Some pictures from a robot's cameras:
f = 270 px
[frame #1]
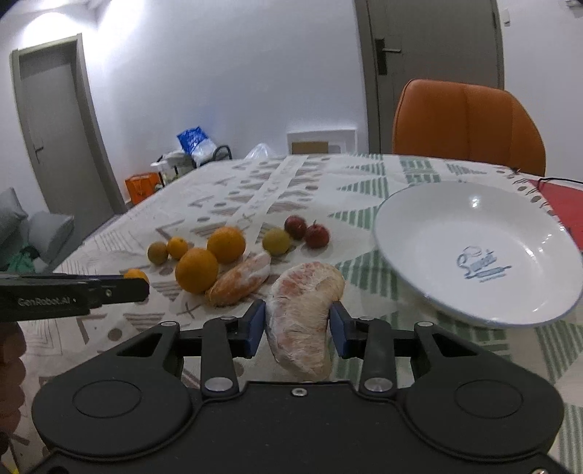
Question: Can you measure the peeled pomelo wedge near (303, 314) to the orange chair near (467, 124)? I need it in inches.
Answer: 30.2

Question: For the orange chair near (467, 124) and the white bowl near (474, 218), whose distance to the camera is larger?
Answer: orange chair

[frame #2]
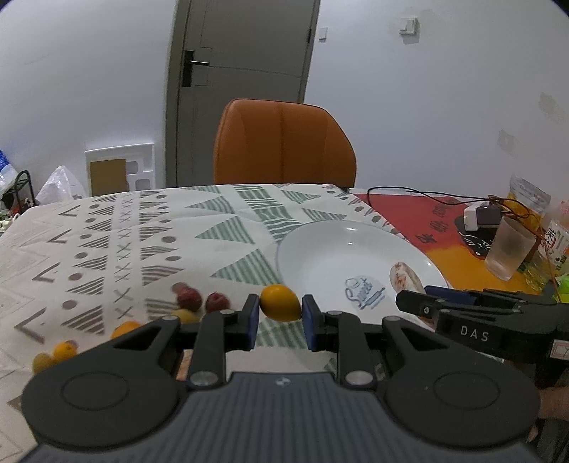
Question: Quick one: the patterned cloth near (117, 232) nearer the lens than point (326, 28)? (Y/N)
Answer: Y

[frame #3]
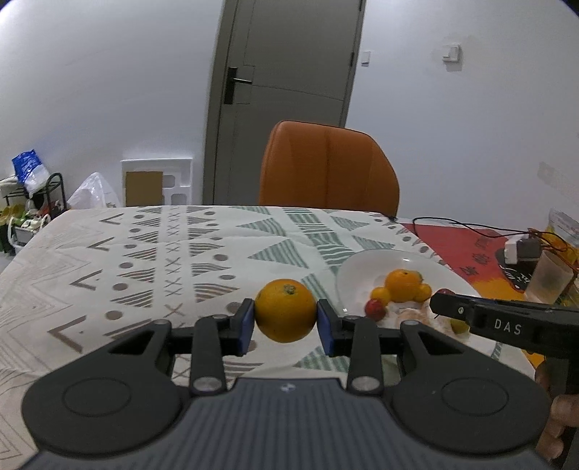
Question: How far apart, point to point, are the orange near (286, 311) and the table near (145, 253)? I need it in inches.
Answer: 10.5

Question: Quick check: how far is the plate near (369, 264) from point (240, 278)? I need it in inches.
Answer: 6.3

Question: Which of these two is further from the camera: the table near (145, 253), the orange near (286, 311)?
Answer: table

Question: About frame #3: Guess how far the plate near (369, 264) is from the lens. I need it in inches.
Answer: 12.9

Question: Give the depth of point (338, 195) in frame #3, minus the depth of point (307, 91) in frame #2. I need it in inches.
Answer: -29.5

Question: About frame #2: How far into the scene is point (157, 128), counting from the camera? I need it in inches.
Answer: 54.1

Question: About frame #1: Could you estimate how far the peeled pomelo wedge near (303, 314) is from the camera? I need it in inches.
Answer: 4.9

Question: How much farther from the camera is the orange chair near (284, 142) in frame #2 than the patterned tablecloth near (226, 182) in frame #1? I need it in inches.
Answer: 12.4

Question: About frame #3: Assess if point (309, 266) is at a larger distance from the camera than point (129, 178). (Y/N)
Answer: N

